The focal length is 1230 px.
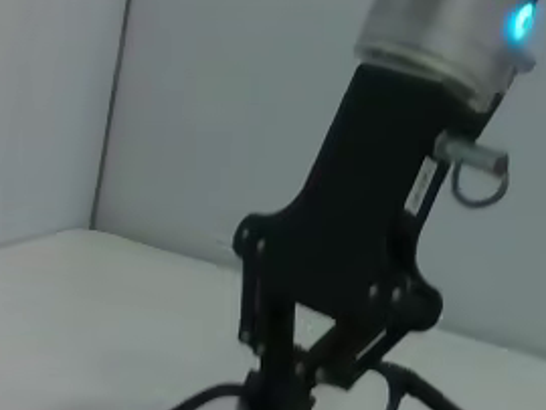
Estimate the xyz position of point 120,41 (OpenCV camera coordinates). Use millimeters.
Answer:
(-112, -120, 924)

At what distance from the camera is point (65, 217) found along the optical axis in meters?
0.92

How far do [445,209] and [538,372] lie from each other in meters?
0.13

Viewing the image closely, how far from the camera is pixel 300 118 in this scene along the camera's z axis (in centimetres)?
89.2

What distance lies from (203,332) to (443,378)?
5.98 inches

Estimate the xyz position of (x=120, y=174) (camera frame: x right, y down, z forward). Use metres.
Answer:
(-0.116, -0.023, 0.940)

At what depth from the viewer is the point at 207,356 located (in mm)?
707

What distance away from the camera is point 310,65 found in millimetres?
884

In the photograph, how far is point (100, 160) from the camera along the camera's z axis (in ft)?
3.09

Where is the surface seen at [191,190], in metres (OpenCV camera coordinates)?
(-0.061, -0.011, 0.925)

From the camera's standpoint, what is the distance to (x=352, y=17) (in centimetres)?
87.1

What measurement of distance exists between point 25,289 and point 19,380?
0.507 feet

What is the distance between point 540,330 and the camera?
2.822 feet

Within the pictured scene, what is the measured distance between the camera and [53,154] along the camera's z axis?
873 millimetres

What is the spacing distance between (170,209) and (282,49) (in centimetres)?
14.7

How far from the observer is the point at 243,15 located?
89.6 centimetres

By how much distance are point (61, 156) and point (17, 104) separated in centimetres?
8.3
